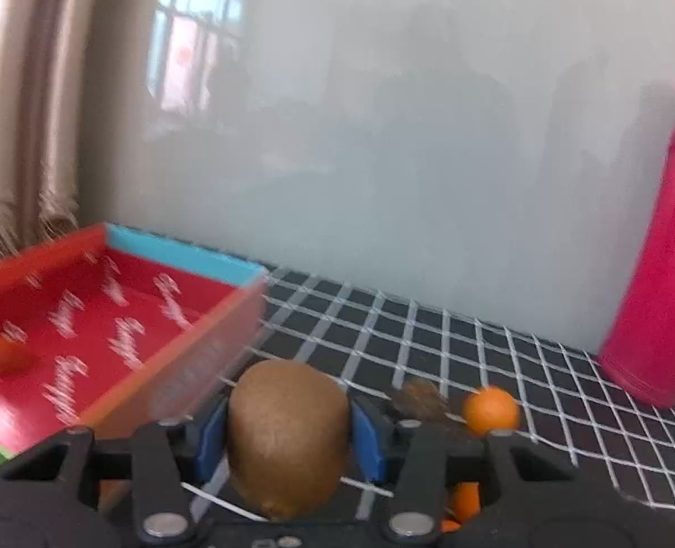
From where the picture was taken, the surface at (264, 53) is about 47.8 centimeters away.
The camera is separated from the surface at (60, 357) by 24.7 centimeters.
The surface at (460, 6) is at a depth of 41.4 centimeters.
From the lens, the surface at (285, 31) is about 46.5 centimeters away.
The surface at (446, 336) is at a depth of 42.5 centimeters.
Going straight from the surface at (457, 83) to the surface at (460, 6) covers 10.3 centimeters.
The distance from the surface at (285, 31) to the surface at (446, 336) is 41.4 centimeters.
